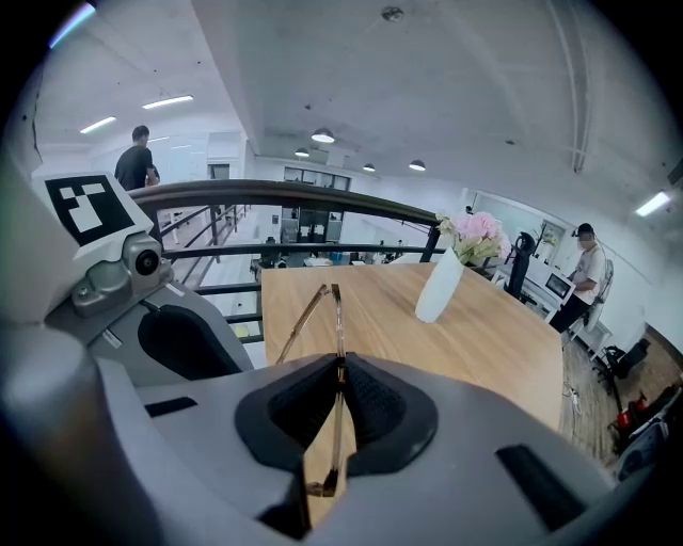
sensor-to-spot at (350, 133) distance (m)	3.74
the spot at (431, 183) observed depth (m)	4.58
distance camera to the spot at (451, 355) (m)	0.30
